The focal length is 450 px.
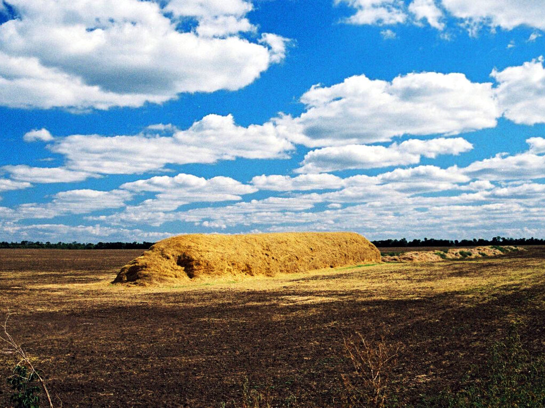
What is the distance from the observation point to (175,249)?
29.5 meters

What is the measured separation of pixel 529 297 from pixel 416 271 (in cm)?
1695

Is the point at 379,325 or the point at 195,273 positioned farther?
the point at 195,273

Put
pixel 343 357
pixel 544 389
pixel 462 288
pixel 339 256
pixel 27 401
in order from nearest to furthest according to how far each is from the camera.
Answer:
pixel 27 401 → pixel 544 389 → pixel 343 357 → pixel 462 288 → pixel 339 256

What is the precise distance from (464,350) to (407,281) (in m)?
16.6

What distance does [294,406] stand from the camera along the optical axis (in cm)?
689

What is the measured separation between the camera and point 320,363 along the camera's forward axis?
9.10 metres

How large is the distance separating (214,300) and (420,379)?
13.2m

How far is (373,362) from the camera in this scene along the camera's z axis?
9.24 metres

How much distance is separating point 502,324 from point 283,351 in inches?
250

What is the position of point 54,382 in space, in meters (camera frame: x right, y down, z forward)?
(-4.16, 3.42, 8.41)

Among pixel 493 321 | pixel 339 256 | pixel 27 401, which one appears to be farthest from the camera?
pixel 339 256

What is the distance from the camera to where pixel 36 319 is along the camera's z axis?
15561 mm

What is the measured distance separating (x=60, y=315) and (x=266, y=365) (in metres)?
10.4

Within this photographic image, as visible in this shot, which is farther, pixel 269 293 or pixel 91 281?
pixel 91 281

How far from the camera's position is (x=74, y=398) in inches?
298

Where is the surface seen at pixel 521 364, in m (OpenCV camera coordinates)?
(4.56, 2.94, 8.30)

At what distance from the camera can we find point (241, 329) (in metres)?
13.0

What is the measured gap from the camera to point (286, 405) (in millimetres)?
6901

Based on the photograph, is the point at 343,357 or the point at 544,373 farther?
the point at 343,357

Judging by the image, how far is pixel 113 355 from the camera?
34.0 ft

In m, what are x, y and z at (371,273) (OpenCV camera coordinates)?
(7.22, 5.15, 32.93)

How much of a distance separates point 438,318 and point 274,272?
21.7m
